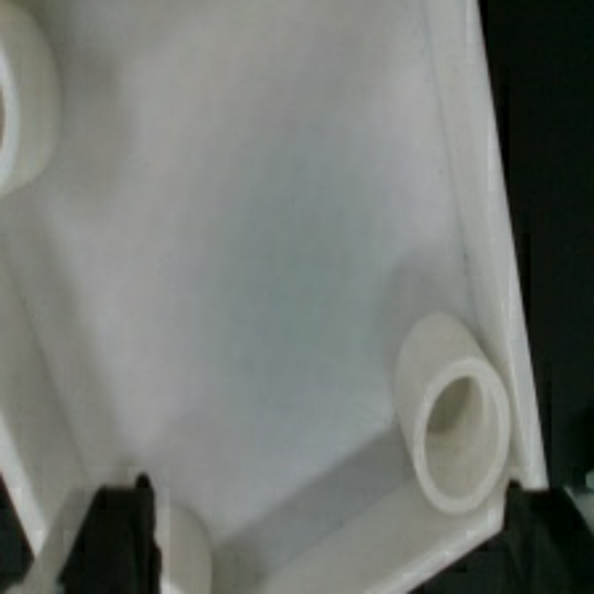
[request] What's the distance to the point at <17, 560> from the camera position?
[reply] Approximately 16.9 cm
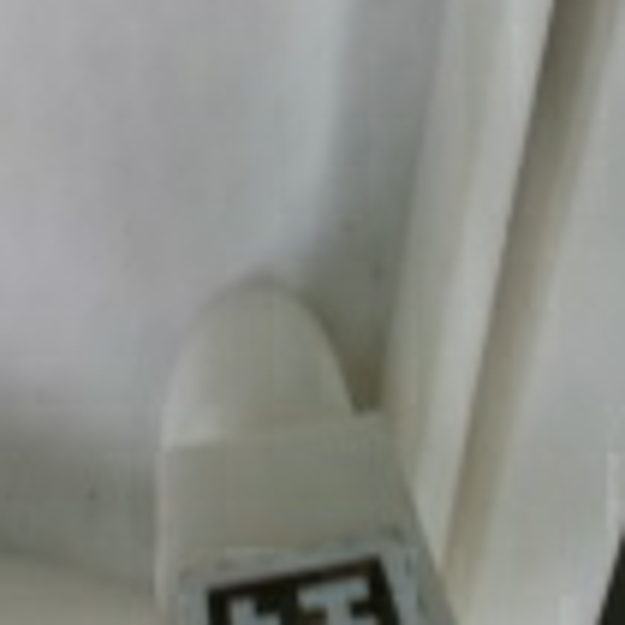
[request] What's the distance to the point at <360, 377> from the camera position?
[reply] Approximately 16.2 cm
